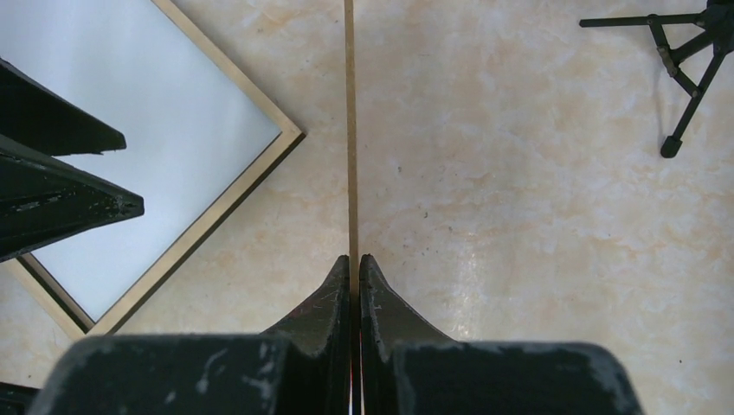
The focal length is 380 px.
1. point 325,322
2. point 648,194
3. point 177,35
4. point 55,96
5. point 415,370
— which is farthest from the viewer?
point 177,35

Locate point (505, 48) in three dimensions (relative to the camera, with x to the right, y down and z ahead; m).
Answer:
(0.150, -0.176, 0.404)

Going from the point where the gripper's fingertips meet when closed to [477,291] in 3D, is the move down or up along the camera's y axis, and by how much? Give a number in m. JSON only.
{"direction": "down", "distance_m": 0.067}

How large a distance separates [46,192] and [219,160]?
23.2 cm

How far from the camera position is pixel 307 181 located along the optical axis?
41.1 centimetres

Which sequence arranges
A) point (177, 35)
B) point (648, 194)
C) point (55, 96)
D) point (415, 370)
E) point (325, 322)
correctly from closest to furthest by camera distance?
1. point (415, 370)
2. point (325, 322)
3. point (55, 96)
4. point (648, 194)
5. point (177, 35)

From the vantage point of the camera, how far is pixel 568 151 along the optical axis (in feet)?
1.302

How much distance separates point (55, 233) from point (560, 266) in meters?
0.421

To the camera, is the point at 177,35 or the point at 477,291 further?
the point at 177,35

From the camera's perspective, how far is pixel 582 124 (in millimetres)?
397

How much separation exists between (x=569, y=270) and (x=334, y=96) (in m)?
0.313

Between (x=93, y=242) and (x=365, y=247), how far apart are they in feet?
1.011

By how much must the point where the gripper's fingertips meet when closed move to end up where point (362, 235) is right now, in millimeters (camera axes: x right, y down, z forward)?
(-2, 7, 257)

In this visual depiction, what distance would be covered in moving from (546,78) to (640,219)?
0.179m

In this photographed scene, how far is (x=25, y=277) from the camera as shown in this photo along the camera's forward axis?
0.407m

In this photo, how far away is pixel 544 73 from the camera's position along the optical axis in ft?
1.317

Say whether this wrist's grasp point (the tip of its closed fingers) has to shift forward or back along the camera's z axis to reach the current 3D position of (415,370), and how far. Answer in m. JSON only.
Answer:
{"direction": "back", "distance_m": 0.117}

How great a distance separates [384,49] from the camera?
0.412 meters

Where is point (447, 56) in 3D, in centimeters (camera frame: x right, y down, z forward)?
(8.8, -16.8, 40.8)

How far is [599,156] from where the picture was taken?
39.5 centimetres

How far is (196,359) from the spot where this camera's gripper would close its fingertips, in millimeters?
118

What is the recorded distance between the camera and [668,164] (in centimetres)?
39.0

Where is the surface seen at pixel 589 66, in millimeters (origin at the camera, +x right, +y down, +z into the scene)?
(240, -155, 399)

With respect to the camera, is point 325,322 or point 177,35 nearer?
point 325,322

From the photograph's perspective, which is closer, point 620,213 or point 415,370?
point 415,370

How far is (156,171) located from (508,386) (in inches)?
18.28

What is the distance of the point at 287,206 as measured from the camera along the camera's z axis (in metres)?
0.411
